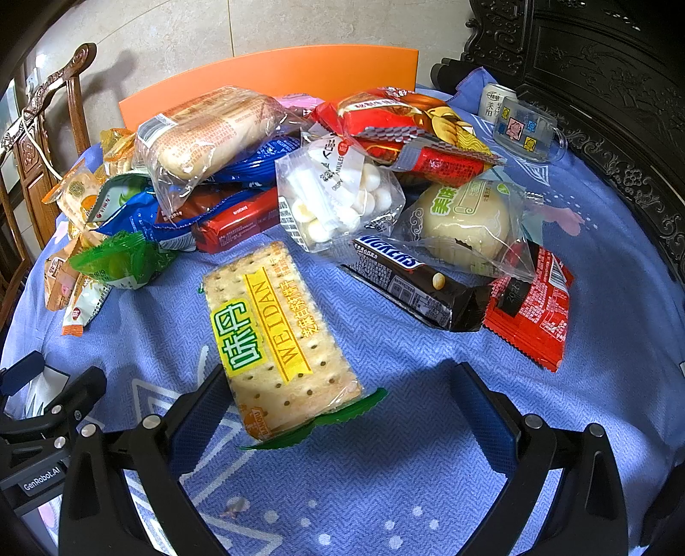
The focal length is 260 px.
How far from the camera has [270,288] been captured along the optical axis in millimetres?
117

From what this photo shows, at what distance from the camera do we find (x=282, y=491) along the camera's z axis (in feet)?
0.260

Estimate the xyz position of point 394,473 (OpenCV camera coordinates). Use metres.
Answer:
(0.020, 0.072, 0.084)

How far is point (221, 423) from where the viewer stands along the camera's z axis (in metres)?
0.096

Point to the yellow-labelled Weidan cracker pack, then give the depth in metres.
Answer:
(275, 337), 0.103 metres

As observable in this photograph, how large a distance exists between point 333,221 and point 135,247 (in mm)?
119

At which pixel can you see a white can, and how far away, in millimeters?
[492,101], 294 millimeters

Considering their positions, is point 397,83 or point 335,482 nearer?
point 335,482

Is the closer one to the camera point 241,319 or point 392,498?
point 392,498

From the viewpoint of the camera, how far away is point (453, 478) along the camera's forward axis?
0.080 meters

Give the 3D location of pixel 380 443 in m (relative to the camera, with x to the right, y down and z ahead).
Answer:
(0.015, 0.061, 0.091)

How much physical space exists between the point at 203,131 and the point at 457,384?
0.168 m

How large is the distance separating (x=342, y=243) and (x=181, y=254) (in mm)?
115

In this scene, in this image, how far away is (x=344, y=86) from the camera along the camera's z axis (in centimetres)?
19.2

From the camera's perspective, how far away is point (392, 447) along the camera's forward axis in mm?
90

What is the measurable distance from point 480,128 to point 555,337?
37.1cm

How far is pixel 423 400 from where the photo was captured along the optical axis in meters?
0.102

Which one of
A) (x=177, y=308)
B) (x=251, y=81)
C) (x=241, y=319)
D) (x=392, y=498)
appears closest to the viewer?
(x=392, y=498)

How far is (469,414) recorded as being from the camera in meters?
0.086
